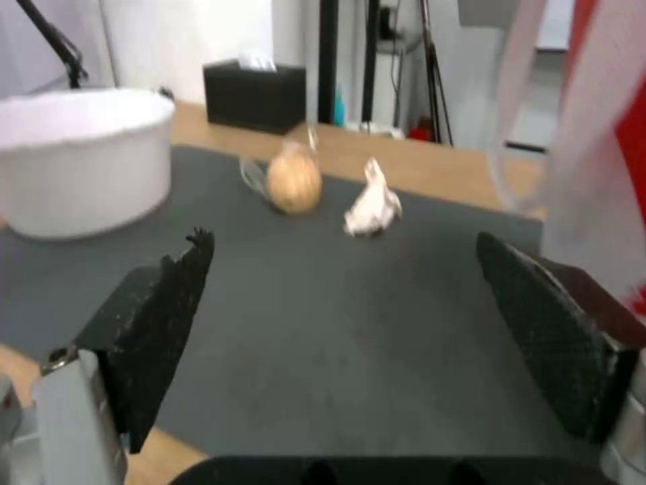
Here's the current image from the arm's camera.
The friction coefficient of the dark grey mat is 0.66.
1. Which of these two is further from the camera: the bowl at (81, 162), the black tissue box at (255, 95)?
the black tissue box
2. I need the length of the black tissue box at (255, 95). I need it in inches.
about 9.0in
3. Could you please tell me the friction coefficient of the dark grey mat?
0.66
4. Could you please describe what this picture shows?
A robot gripper's two dark fingers reach over a table with a dark grey mat, on which sit a white tub, a round tan item and a garlic bulb, with a black tissue box behind them.
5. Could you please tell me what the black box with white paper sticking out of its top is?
A tissue box
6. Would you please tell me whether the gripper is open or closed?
The gripper is open.
